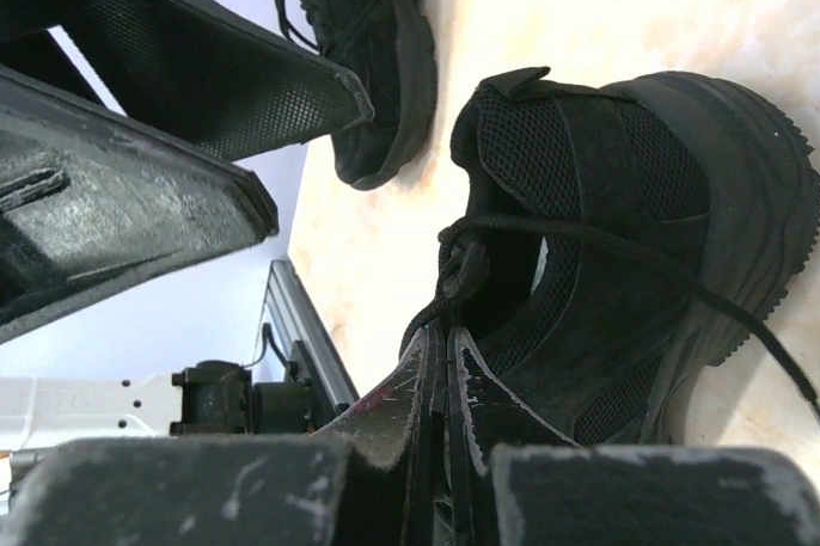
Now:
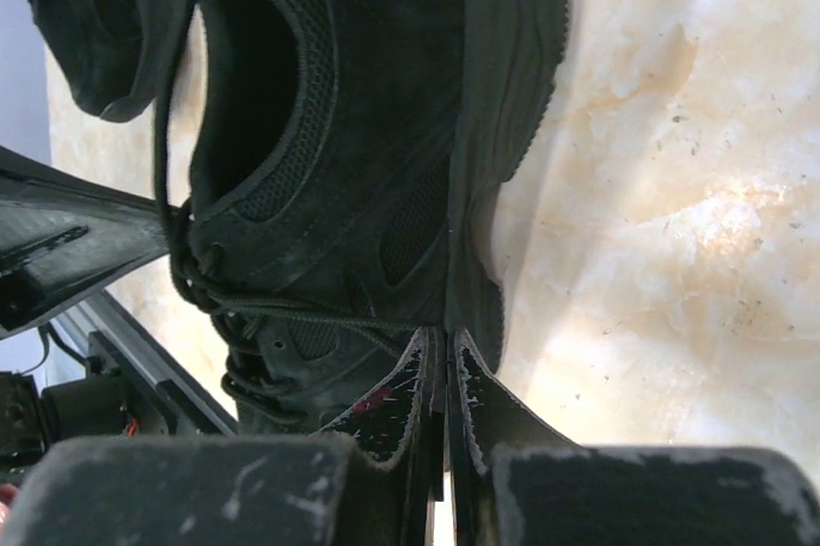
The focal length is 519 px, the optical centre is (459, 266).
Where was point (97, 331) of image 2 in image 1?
[300, 340]
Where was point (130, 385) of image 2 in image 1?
[316, 397]
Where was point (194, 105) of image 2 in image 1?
[425, 185]
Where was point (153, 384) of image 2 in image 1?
[335, 404]
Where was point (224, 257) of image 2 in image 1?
hidden
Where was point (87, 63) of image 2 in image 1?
[353, 146]
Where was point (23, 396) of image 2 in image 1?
[246, 389]
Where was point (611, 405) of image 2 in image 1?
out of view
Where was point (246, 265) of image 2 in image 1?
hidden
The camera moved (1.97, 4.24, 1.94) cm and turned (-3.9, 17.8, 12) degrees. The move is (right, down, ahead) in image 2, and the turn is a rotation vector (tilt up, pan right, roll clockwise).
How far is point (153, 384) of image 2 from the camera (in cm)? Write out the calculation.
Match in image 1: (335, 404)
Lens distortion: small
With the camera's turn undone = (335, 404) rotated by (3.9, -17.8, -12) degrees = (183, 425)
Parallax in y = 425 − 384 = 41 px
Pixels from centre = 425 − 266 = 159 px
Depth = (focal length × move down − pixels from centre × move ahead) / parallax = (519 × 4.24 − 159 × 1.94) / 41 = (2200.56 − 308.46) / 41 = 1892.1 / 41 = 46.1 cm
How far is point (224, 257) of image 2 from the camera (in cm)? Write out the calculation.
Match in image 1: hidden, so can't triangulate
Estimated depth ≈ 15.6 cm
